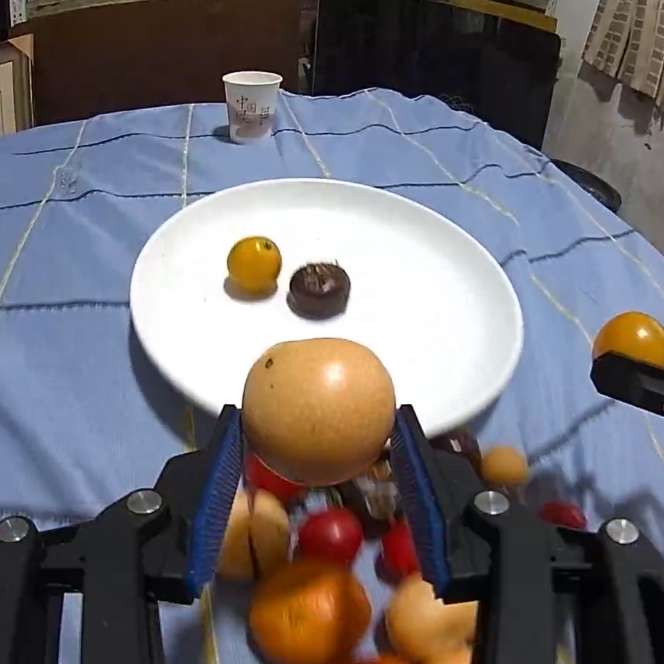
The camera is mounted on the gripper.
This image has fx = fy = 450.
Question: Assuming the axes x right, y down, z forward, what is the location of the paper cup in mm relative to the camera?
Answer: [-77, -241, 496]

